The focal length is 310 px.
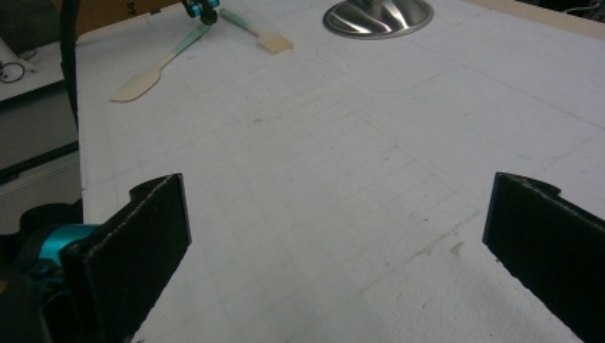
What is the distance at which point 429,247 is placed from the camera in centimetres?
18.7

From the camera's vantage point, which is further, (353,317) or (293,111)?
(293,111)

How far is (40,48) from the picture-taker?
2030mm

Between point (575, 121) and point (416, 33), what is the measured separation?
19.9cm

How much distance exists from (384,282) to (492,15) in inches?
14.93

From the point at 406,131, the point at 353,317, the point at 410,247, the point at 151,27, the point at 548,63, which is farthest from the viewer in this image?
the point at 151,27

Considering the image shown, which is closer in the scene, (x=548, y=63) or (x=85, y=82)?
(x=548, y=63)

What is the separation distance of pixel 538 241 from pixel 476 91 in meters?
0.253

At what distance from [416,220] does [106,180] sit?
0.831ft

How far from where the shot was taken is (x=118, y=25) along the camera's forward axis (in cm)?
54.6

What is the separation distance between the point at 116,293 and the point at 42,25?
286.1 centimetres

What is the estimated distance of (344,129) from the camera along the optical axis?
0.891 feet

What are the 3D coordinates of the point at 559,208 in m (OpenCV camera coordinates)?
(0.055, 0.008, 0.066)

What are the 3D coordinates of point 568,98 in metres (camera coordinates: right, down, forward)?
(0.224, -0.062, 0.260)

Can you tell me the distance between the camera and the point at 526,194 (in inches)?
2.93

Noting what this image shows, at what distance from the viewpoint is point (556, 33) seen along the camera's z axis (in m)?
0.334

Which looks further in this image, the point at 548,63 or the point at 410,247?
the point at 548,63

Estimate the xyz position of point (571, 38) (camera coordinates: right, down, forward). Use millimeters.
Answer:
(281, -139, 324)

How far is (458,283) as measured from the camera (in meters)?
0.170

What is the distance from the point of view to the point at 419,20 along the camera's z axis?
15.29 inches

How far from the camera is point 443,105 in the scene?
276 mm

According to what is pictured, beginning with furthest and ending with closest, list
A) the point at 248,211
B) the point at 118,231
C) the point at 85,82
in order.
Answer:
the point at 85,82, the point at 248,211, the point at 118,231

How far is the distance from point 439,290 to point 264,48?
0.345 meters
